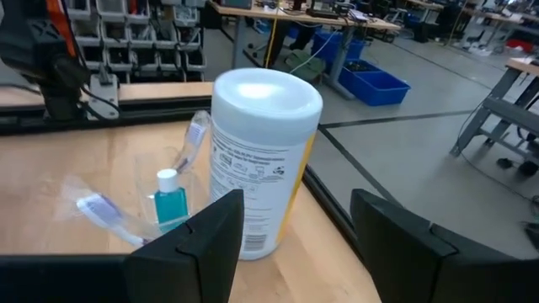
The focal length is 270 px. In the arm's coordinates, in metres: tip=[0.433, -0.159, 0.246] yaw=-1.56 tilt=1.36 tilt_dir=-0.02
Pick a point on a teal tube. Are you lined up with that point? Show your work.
Teal tube: at (169, 200)
Spot straight below the gripper: below the image
Gap right in the image ≈ -0.109 m
Gap up in the image ≈ 0.156 m
Image right, in the arm's axes = (cos(yaw), sin(yaw)) = (cos(-1.56), sin(-1.56)) = (0.011, -1.000)
Image up, in the arm's axes = (-sin(yaw), cos(yaw)) = (1.000, 0.011)
Move = gap right × image right + gap up × image up = -0.109 × (0.011, -1.000) + 0.156 × (1.000, 0.011) = (0.155, 0.111) m
New position = tip + move = (0.433, -0.159) + (0.155, 0.111) = (0.588, -0.048) m
Length of the move = √(0.155² + 0.111²) = 0.191 m
Lined up (within 0.02 m)? 0.191 ≥ 0.02, so no
